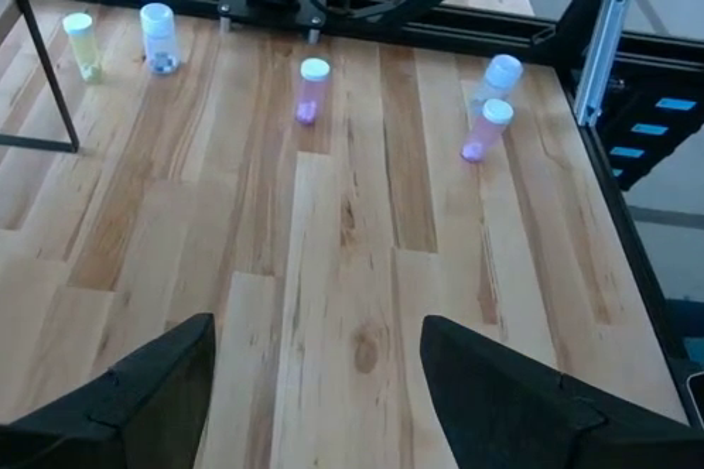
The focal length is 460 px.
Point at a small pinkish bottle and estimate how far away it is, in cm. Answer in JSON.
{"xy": [495, 119], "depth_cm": 41.9}
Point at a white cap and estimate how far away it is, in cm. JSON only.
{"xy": [315, 68], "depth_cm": 42.6}
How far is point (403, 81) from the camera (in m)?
0.524
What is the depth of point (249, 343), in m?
0.345
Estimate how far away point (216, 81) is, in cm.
49.3
